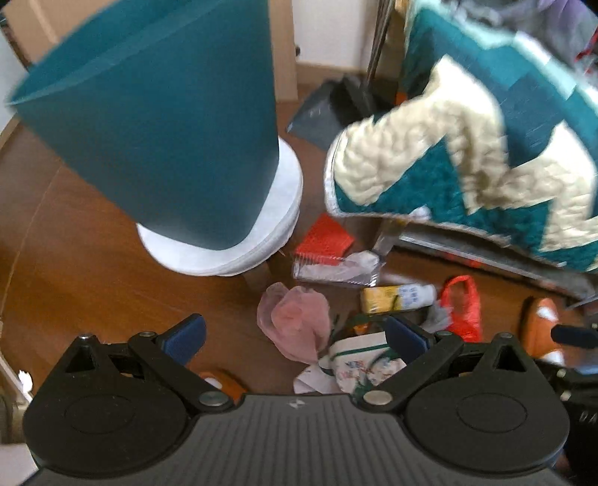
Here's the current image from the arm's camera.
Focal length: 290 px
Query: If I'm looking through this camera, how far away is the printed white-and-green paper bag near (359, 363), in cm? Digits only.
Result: 44.7
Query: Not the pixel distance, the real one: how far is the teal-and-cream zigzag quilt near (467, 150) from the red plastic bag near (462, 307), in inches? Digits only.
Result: 15.1
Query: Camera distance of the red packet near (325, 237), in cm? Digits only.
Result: 58.2
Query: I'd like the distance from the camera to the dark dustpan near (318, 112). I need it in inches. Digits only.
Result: 27.5
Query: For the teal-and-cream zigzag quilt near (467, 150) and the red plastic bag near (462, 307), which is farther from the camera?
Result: red plastic bag
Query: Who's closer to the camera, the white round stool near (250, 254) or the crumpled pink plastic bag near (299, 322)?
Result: white round stool
